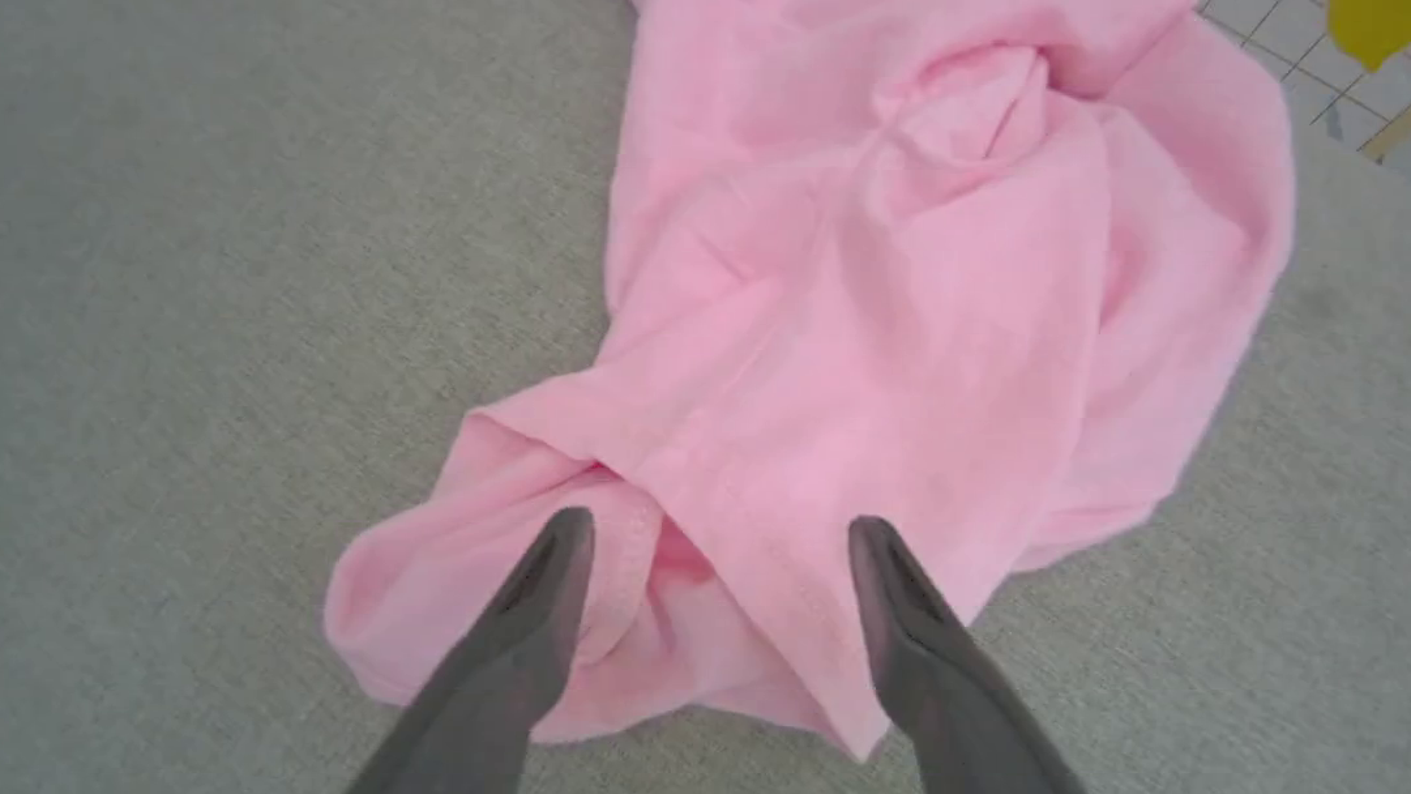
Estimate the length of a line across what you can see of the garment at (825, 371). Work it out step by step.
Physical size: about 13.7 cm
Endpoints: (608, 255), (1121, 529)
Apparent size = sqrt((1121 - 608)^2 + (529 - 255)^2) = 582 px
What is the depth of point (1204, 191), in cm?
14.4
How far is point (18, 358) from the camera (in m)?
0.168
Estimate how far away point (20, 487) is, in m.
0.159
